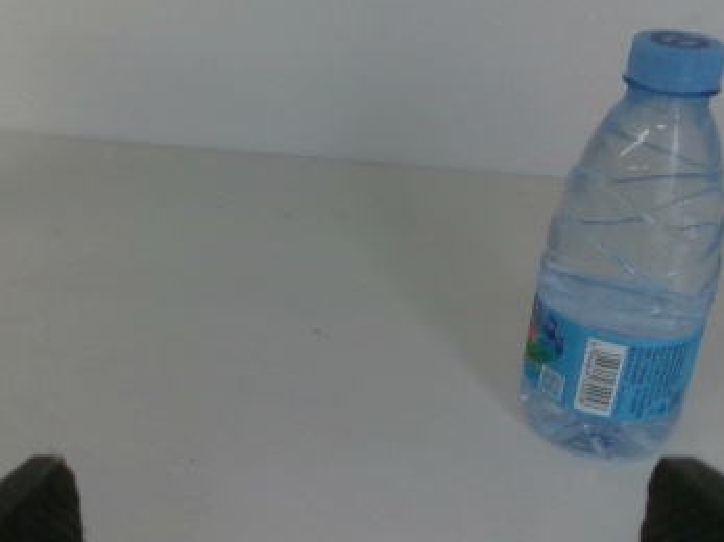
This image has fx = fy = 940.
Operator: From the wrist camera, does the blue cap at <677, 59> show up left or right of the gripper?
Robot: right
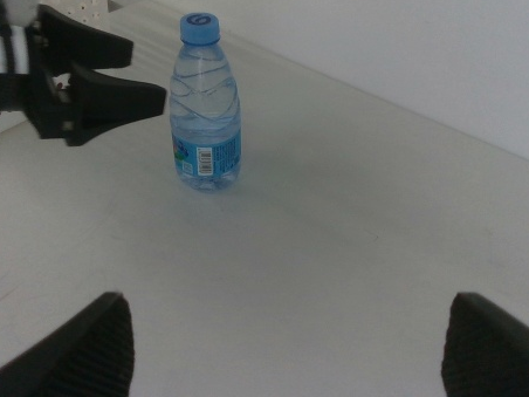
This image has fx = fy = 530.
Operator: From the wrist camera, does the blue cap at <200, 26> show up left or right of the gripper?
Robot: left
